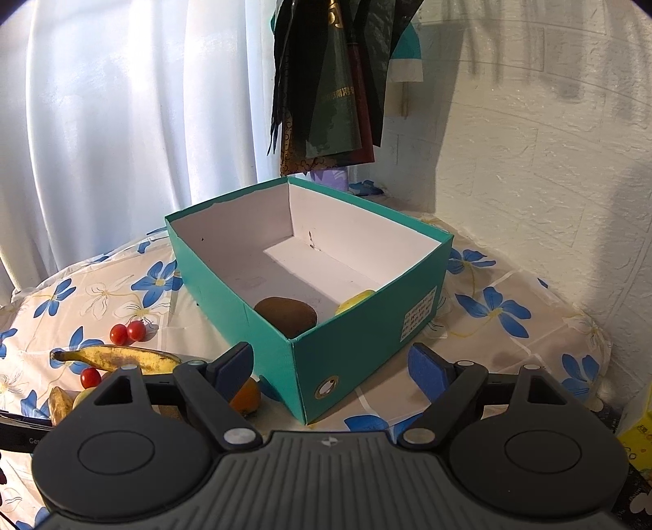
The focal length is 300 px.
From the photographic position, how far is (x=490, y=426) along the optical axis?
55mm

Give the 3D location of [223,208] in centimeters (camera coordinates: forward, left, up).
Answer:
(41.0, 15.3, 9.6)

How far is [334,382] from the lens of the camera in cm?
23.5

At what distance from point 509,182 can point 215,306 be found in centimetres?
44.0

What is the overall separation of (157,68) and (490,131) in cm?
60.4

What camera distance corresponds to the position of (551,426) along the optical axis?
50mm

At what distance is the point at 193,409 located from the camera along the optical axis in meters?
0.07

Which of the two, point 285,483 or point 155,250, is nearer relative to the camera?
point 285,483

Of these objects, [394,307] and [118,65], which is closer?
[394,307]

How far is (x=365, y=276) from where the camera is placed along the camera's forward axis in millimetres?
420

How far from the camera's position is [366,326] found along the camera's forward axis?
0.23 metres

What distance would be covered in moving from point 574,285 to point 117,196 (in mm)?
839

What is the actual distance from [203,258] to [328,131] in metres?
0.26

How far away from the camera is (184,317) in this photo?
0.36 m

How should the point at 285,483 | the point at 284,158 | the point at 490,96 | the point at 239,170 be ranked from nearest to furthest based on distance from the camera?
the point at 285,483 < the point at 490,96 < the point at 284,158 < the point at 239,170

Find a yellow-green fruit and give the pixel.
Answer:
[355,302]

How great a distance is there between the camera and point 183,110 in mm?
491

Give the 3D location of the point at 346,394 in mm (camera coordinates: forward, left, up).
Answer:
(262, -15, -108)
